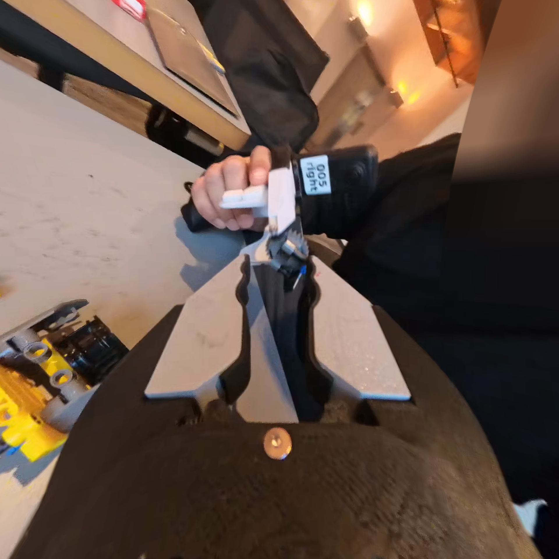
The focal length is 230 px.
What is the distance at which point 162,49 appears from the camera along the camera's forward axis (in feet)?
0.99

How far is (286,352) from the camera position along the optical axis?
254 millimetres

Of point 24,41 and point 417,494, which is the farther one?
point 24,41

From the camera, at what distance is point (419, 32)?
401.4 centimetres

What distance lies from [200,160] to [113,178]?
0.25 m

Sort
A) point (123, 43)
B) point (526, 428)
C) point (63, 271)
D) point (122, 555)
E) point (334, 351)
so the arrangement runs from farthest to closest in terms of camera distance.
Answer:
point (123, 43) > point (526, 428) > point (63, 271) > point (334, 351) > point (122, 555)

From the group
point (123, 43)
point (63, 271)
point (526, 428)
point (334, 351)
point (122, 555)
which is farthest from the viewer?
point (123, 43)

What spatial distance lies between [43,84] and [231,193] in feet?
0.88

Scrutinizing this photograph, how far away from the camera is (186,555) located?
37mm

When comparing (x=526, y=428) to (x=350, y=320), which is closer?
(x=350, y=320)

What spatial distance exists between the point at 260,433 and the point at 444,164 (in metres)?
0.38

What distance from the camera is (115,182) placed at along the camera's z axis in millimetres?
233

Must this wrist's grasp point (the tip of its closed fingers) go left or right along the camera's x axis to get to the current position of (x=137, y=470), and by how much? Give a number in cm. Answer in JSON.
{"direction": "left", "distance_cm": 2.7}

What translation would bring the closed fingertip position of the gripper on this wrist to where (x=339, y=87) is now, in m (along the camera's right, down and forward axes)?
(1.208, -3.824, 4.536)

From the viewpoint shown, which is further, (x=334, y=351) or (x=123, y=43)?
(x=123, y=43)

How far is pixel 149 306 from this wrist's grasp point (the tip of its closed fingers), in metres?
0.11

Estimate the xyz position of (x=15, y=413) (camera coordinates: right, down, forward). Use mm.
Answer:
(-99, 50, 88)

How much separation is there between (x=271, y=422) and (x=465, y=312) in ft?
0.77

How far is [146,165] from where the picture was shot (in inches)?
11.17

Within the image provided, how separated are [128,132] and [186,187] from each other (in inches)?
3.81

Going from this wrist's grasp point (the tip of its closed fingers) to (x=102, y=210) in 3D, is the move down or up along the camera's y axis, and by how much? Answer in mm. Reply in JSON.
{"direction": "up", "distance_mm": 45}

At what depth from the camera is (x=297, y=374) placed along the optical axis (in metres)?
0.24

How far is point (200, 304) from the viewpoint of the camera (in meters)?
0.09

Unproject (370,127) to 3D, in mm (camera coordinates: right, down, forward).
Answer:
(1928, -3240, 4985)

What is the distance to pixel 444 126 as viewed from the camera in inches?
98.35

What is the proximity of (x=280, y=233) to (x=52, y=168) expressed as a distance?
20.9cm

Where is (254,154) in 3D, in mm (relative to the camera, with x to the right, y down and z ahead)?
(-22, -111, 209)
